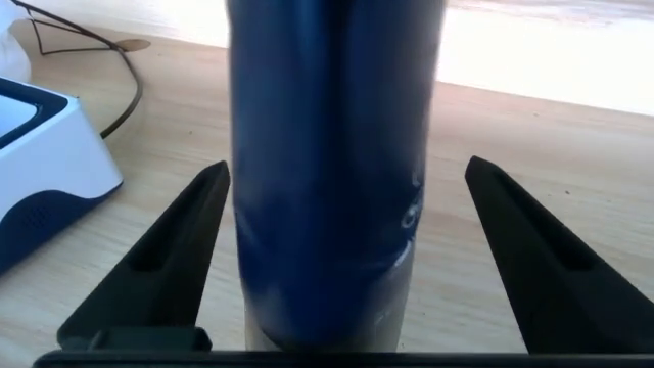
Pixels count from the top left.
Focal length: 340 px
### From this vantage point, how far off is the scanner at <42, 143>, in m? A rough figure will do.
about 0.18 metres

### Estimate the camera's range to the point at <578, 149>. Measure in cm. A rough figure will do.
about 30 centimetres

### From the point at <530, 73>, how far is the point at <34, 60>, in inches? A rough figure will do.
about 22 inches

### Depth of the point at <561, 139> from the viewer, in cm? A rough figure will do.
about 31 centimetres

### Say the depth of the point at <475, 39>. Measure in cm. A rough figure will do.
about 35 centimetres

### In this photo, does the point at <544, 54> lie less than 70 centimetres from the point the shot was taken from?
yes

